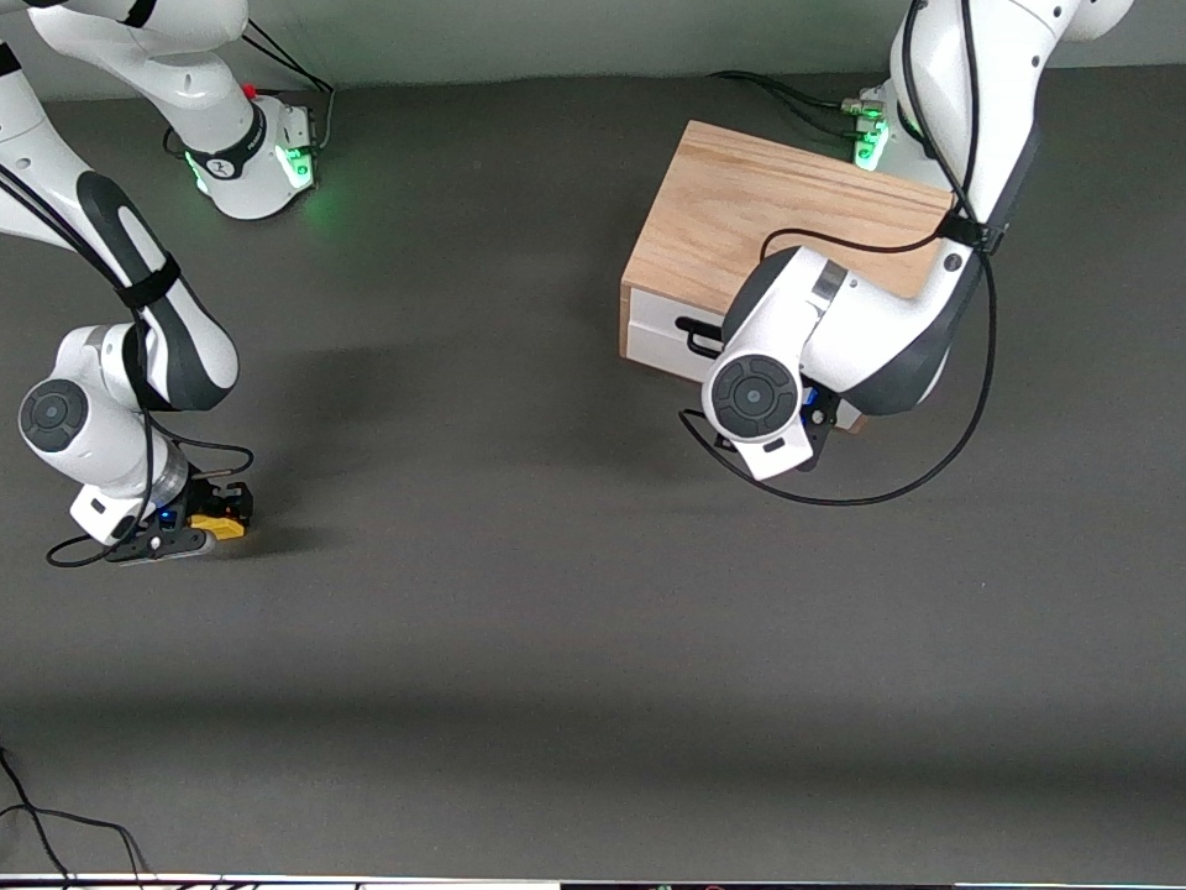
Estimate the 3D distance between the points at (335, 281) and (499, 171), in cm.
31.0
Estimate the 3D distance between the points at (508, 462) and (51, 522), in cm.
63.3
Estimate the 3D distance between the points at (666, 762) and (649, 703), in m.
0.07
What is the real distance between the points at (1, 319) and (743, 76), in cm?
122.5
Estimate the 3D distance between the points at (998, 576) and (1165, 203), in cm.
66.3
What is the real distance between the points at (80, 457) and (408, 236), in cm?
61.8
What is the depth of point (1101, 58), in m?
1.30
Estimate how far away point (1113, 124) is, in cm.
126.0
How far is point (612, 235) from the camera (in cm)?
121.5
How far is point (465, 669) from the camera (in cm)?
101.8
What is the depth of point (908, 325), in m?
0.65
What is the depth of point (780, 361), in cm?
64.0
